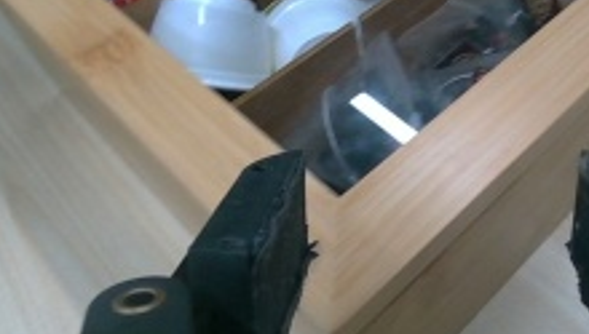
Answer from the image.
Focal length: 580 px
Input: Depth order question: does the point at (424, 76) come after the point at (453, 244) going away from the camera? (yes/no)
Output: yes
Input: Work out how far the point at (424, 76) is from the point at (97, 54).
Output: 11.3 cm
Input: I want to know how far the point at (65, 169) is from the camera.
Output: 28.4 cm
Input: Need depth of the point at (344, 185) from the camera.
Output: 19.6 cm
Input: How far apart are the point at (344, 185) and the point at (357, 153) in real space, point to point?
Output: 1.3 cm
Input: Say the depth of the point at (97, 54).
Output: 18.9 cm
